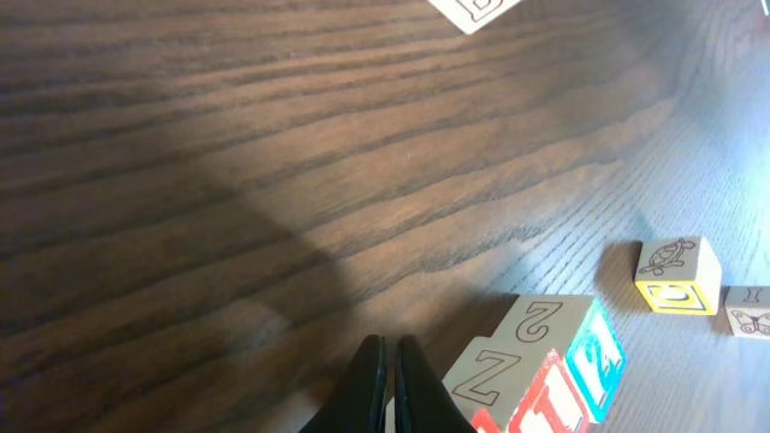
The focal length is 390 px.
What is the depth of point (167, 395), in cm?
8.2
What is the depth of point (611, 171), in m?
0.218
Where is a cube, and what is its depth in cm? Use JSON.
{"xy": [549, 322], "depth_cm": 13.0}
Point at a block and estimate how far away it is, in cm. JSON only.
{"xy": [677, 278], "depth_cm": 19.7}
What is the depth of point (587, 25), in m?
0.228
